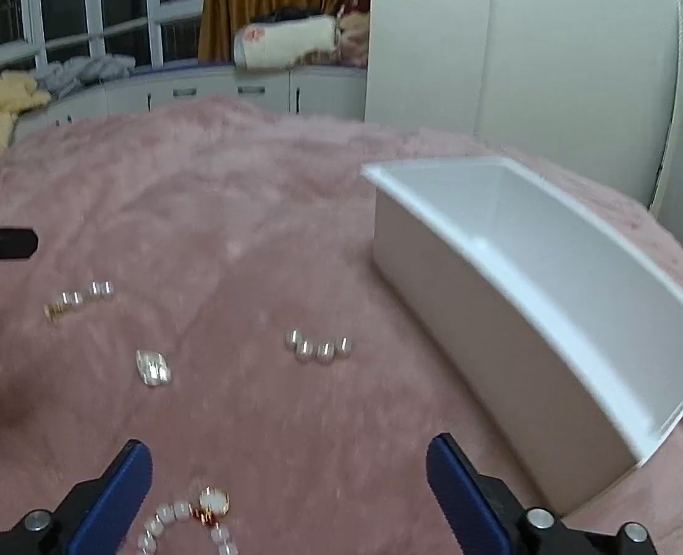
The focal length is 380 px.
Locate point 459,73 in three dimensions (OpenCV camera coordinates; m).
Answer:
(0.412, -0.694, 1.110)

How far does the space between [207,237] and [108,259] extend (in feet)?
0.329

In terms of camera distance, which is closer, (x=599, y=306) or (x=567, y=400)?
(x=567, y=400)

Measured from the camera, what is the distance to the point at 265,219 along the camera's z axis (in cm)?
40.7

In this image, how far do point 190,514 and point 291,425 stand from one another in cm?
8.2

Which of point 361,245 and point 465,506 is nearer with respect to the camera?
point 465,506

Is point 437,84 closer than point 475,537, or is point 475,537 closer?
point 475,537

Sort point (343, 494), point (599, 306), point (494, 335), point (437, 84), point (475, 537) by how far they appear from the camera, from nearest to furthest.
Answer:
point (475, 537) → point (343, 494) → point (494, 335) → point (599, 306) → point (437, 84)

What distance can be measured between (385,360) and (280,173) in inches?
12.94

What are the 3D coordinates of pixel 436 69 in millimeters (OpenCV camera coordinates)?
(333, -705, 1118)

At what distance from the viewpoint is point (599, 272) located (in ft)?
0.932

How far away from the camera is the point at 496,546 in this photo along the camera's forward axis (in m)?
0.060

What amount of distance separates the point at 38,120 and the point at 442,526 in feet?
6.511

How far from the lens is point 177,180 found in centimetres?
44.8

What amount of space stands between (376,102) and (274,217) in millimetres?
1000

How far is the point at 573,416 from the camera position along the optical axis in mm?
157

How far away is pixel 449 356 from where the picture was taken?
10.84 inches

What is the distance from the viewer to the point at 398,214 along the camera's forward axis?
0.968ft

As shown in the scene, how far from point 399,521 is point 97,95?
7.323 ft

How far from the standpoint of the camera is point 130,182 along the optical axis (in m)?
0.433

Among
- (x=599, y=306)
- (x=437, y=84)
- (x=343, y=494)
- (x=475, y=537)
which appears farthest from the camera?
(x=437, y=84)

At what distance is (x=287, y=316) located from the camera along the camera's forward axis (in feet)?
0.948

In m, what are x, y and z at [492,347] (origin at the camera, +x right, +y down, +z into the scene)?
(0.095, 0.040, 0.221)
